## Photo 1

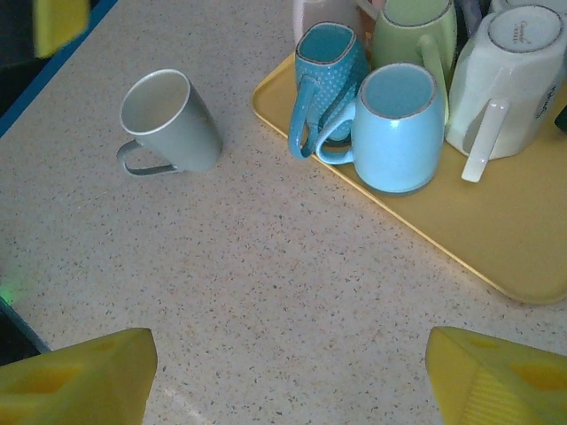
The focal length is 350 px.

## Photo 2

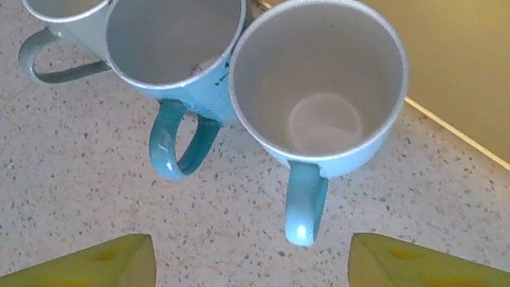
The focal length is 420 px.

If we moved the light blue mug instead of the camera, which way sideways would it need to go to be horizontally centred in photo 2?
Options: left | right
right

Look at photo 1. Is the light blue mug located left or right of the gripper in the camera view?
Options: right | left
right

